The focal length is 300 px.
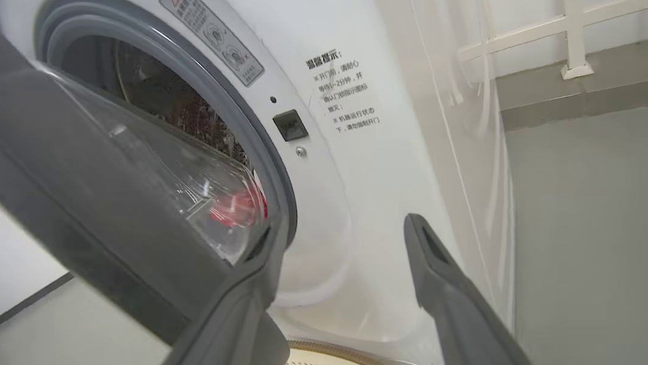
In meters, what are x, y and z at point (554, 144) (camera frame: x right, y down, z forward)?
(0.618, -0.103, 0.766)

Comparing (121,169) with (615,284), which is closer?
(121,169)

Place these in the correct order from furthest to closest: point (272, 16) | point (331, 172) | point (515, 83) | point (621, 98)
1. point (515, 83)
2. point (621, 98)
3. point (331, 172)
4. point (272, 16)

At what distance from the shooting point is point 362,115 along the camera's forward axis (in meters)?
0.175

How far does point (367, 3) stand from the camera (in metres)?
0.140

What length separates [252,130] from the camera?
248mm

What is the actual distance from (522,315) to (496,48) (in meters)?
0.818

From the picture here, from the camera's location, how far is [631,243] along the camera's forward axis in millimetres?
474

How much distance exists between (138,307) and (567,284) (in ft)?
2.027

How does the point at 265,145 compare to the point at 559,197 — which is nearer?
the point at 265,145

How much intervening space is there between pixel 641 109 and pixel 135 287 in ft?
3.645

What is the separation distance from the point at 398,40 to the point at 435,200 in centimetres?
9.8

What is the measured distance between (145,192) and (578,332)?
0.585 m

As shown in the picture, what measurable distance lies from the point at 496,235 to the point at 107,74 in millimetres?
537

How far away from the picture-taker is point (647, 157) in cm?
59.9

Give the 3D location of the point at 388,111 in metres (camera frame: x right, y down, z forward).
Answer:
(0.036, -0.040, 0.166)

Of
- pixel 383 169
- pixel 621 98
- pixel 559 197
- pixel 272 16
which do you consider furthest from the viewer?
pixel 621 98

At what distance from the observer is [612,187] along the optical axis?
0.583 m

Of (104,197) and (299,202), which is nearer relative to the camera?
(104,197)

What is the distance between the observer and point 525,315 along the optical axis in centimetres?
46.0

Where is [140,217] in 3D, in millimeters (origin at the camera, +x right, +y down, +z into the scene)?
(-81, 15, 132)

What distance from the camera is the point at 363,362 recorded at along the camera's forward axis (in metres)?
0.386

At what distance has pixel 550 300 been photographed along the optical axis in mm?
464
